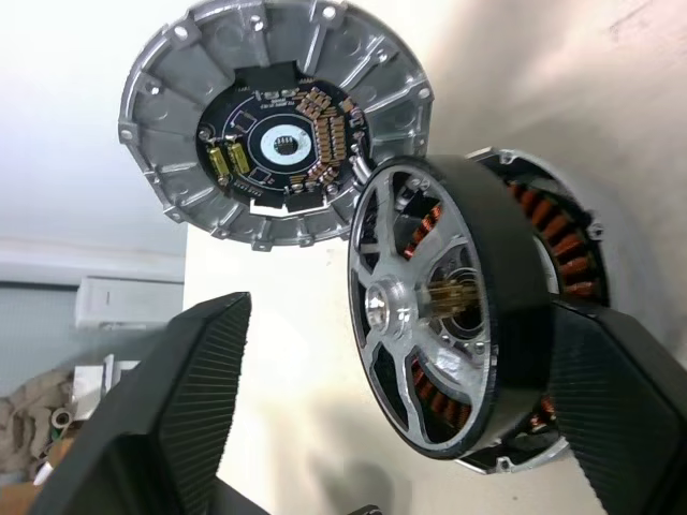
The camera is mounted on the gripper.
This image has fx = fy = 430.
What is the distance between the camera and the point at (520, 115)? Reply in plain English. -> About 6.1 in from the camera.
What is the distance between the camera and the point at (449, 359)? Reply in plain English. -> About 4.3 in from the camera.
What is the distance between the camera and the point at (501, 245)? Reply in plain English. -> About 3.5 in from the camera.
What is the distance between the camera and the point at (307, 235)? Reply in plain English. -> About 6.6 in from the camera.
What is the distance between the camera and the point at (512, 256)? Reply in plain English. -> About 3.5 in from the camera.
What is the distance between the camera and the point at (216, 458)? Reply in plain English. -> About 3.0 in from the camera.
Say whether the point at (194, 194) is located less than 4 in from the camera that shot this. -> Nope
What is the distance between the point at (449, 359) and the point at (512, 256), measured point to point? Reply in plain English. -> approx 1.3 in
